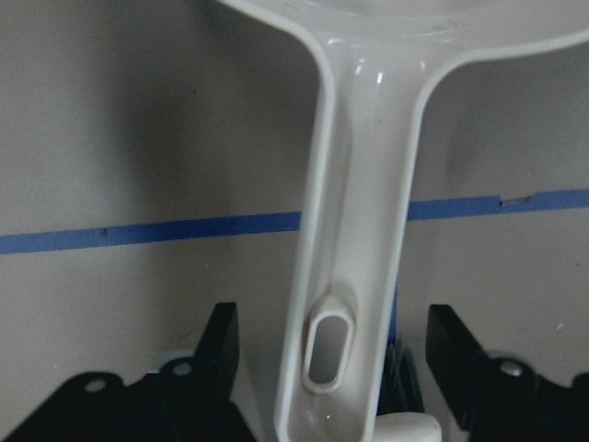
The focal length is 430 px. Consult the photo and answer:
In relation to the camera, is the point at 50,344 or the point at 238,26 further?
the point at 50,344

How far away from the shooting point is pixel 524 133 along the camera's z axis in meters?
0.197

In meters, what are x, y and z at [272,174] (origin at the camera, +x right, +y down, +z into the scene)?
(-0.014, -0.021, 0.200)

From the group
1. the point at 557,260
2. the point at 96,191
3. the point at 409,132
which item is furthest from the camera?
the point at 557,260

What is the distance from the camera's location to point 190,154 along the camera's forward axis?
195mm

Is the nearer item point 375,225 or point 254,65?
point 375,225

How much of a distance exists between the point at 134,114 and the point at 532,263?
20.8 cm

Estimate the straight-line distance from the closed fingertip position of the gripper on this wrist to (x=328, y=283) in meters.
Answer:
0.030

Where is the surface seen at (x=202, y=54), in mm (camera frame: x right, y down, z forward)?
(-41, -69, 179)

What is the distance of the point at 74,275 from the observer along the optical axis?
21.7 centimetres

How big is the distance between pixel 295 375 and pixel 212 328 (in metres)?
0.029

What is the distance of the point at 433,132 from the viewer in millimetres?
195

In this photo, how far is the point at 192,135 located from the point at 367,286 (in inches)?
4.25

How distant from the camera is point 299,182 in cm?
20.2

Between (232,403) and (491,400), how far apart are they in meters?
0.052

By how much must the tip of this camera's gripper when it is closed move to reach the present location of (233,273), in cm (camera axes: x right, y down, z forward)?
(-4.6, -1.1, 6.0)

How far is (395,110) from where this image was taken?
0.397ft

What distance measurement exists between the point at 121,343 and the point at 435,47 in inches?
8.26

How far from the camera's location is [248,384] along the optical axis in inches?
9.73

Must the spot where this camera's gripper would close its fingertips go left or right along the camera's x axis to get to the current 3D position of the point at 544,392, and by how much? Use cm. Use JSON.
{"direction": "right", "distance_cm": 4.6}

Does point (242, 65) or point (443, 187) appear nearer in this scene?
point (242, 65)

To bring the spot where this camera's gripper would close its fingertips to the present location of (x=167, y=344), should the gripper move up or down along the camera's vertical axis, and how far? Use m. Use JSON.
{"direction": "down", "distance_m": 0.030}

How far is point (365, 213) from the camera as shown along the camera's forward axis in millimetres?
129

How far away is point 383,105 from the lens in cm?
12.2

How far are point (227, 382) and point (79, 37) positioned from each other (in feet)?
0.486

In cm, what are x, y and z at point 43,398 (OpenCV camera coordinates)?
(-14.9, 10.3, 24.7)

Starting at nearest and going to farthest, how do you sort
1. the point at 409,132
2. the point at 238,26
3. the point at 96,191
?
the point at 409,132 < the point at 238,26 < the point at 96,191
